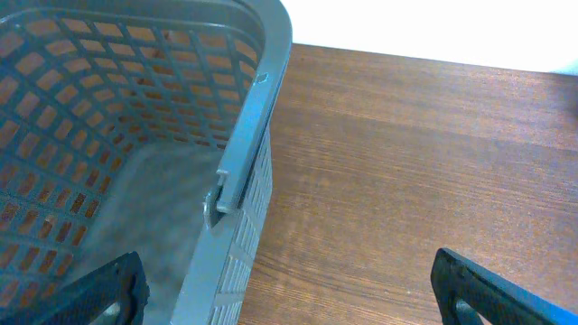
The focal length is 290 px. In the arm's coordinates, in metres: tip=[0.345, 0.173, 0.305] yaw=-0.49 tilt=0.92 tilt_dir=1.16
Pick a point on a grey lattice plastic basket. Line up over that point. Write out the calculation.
Grey lattice plastic basket: pixel (143, 78)
Spot straight below the gripper: (311, 299)
Error right in the image ≈ -0.189 m
Error up in the image ≈ 0.229 m
Image right, in the arm's axes = (cos(yaw), sin(yaw)) = (cos(-0.49), sin(-0.49)) = (0.882, -0.471)
Image up, in the arm's axes = (-sin(yaw), cos(yaw)) = (0.471, 0.882)
Move = error right × image right + error up × image up = -0.189 × (0.882, -0.471) + 0.229 × (0.471, 0.882) = (-0.059, 0.291) m
Target = tip + move = (0.345, 0.173) + (-0.059, 0.291) = (0.286, 0.464) m
Length of the move = √((-0.059)² + 0.291²) = 0.297 m
Lined up already (within 0.02 m)? 0.297 ≥ 0.02, so no
